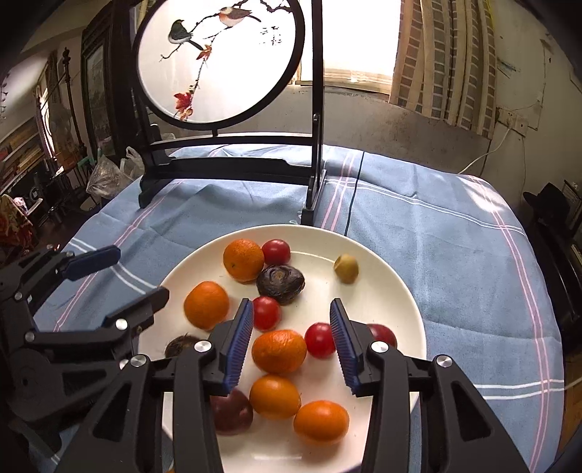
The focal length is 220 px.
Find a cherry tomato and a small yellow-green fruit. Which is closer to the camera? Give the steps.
Cherry tomato: at (319, 340), depth: about 16.8 cm
Small yellow-green fruit: at (347, 269), depth: about 22.0 cm
Comparison: 16.8 < 22.0
Closer to the camera: cherry tomato
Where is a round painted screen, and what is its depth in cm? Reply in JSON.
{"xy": [221, 62], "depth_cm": 23.2}
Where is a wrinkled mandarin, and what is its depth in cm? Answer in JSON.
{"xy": [279, 351], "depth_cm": 14.9}
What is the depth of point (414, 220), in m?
0.319
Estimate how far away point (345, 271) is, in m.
0.221
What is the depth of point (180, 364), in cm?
6.3
